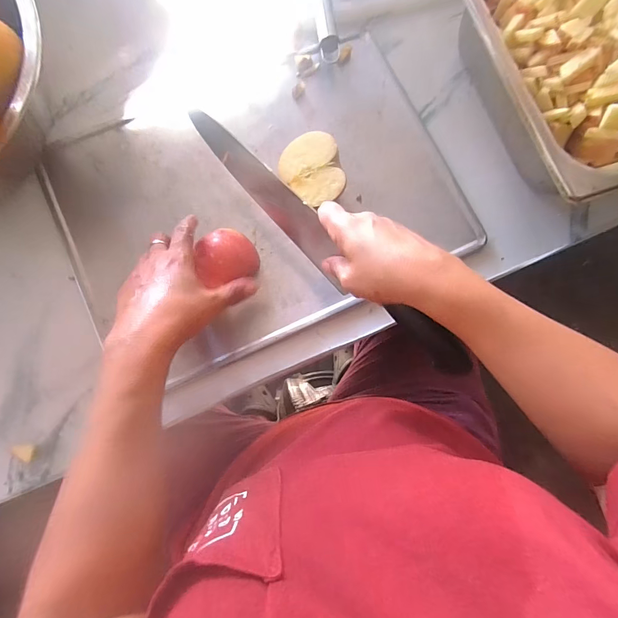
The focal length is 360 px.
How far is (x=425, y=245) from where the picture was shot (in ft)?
0.91

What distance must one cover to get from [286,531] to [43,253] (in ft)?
1.34

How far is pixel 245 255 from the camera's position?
1.292 feet

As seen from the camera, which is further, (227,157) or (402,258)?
(227,157)

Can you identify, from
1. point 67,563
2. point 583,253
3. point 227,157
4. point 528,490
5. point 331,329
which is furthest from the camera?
point 583,253

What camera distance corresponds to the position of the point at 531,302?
1460 millimetres

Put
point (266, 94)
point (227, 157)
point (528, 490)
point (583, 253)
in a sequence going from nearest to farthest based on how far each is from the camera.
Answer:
point (528, 490)
point (227, 157)
point (266, 94)
point (583, 253)

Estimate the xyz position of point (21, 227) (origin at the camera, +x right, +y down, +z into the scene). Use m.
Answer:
(-0.333, -0.094, 0.418)

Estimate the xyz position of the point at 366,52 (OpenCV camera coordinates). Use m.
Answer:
(0.076, -0.335, 0.472)

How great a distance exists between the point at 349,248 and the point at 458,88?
34.2 cm

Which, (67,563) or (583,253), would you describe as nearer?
(67,563)

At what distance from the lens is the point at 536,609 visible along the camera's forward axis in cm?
14.7

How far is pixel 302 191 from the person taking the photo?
408 mm

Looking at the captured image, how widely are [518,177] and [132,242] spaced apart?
470mm

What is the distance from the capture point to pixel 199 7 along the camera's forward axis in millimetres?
526

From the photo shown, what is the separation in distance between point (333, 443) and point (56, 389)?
30.9cm

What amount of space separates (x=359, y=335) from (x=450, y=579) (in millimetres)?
264

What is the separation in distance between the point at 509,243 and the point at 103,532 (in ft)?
1.61

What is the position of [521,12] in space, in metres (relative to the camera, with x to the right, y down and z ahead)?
(0.231, -0.322, 0.392)

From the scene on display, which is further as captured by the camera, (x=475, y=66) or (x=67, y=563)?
(x=475, y=66)

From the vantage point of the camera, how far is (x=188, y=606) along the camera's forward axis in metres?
0.17

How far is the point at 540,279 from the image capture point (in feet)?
4.71

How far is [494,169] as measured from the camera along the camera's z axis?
0.44 meters
